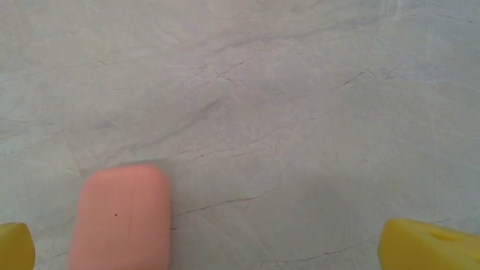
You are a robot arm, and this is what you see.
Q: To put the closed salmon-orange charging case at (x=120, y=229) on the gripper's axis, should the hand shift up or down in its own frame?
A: down
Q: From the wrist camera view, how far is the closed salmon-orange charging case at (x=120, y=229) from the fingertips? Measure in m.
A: 0.071
